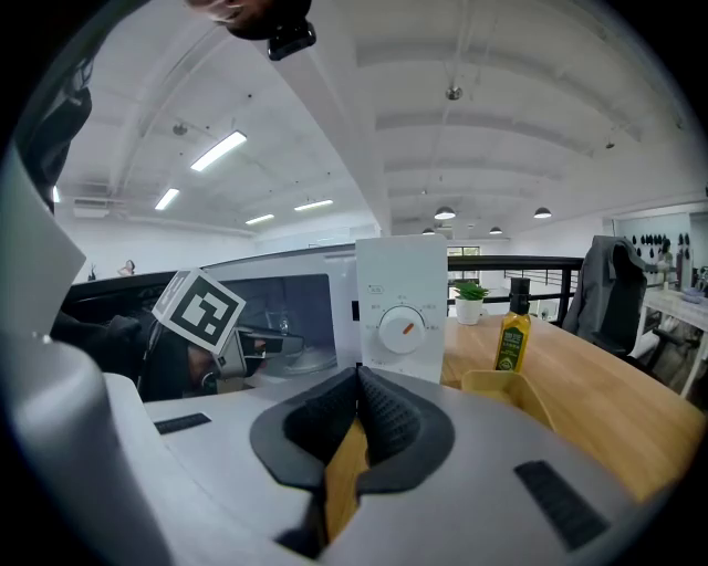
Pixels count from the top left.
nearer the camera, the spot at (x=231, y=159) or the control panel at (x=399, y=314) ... the control panel at (x=399, y=314)
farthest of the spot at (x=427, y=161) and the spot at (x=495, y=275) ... the spot at (x=495, y=275)
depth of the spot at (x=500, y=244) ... 596 centimeters
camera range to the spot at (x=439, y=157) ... 348 centimeters
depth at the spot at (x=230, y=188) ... 388 centimeters
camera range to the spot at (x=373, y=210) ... 366 centimeters
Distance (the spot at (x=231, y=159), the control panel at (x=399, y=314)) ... 490 centimeters
